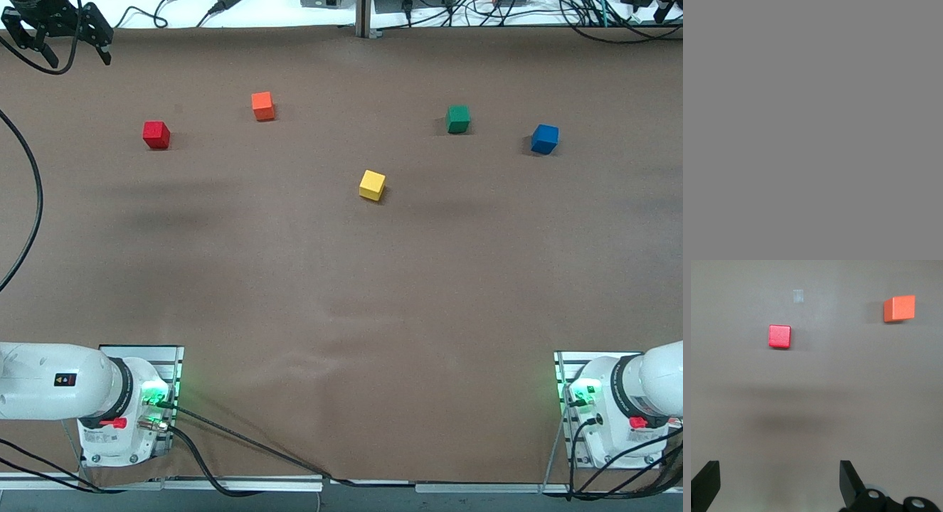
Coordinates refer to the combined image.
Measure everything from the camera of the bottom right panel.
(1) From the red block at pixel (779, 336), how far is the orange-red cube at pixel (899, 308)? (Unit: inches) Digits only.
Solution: 11.0
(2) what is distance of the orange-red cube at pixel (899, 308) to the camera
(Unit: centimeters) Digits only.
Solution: 45.6
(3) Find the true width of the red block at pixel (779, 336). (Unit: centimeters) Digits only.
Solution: 5.2
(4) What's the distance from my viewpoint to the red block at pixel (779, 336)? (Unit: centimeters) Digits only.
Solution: 47.1
